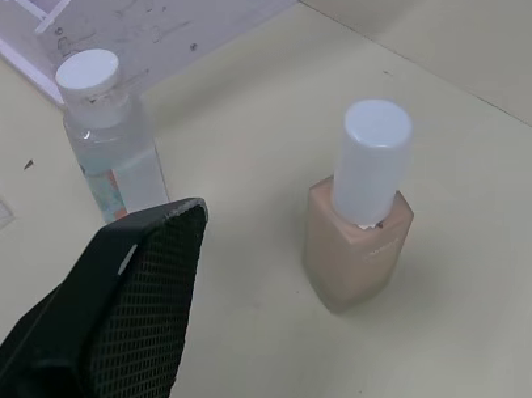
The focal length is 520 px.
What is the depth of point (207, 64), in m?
0.339
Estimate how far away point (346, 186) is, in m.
0.183
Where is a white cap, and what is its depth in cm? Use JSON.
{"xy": [378, 126], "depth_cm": 16.9}
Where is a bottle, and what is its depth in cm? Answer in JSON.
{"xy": [104, 119], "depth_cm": 18.5}
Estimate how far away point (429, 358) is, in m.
0.228
